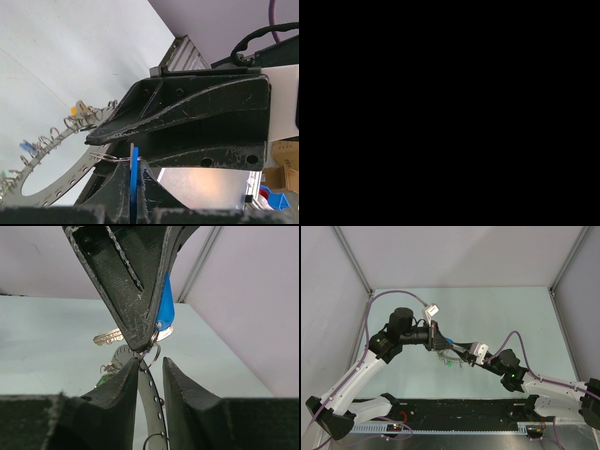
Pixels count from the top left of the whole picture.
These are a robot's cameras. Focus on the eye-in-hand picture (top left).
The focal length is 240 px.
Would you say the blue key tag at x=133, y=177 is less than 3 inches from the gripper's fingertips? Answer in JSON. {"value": true}
